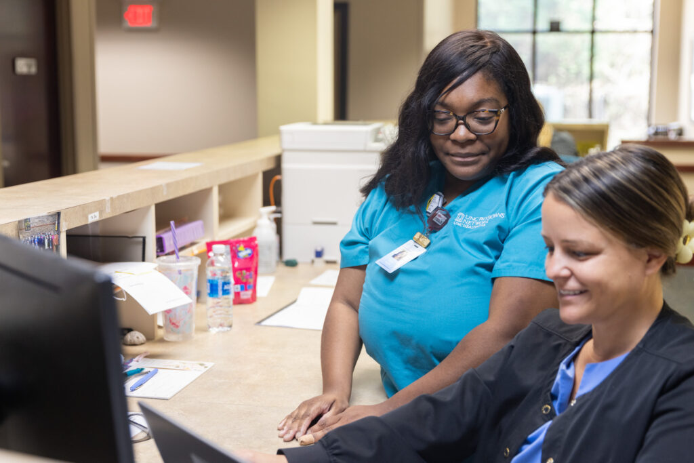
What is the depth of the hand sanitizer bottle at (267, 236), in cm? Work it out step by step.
Edges: (262, 207), (269, 273)
Actual size ≈ 23.9 cm
Size in the image = sqrt((269 - 262)^2 + (273 - 207)^2) = 66 px
Focal length ≈ 710 px
Distance from the camera = focal length * actual size / size in the image = 710 * 23.9 / 66 = 257.1 cm
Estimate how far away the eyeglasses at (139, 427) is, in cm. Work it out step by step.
Edges: (136, 412), (142, 441)
Actual size ≈ 5.4 cm
Size in the image = sqrt((142 - 136)^2 + (441 - 412)^2) = 30 px
Distance from the camera = focal length * actual size / size in the image = 710 * 5.4 / 30 = 127.8 cm
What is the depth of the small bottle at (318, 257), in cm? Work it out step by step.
Edges: (318, 246), (318, 266)
Actual size ≈ 7.5 cm
Size in the image = 266 - 246 = 20 px
Distance from the camera = focal length * actual size / size in the image = 710 * 7.5 / 20 = 266.2 cm
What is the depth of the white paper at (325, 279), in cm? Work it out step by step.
Edges: (310, 281), (336, 282)
Actual size ≈ 8.9 cm
Size in the image = sqrt((336 - 310)^2 + (282 - 281)^2) = 26 px
Distance from the camera = focal length * actual size / size in the image = 710 * 8.9 / 26 = 243.0 cm
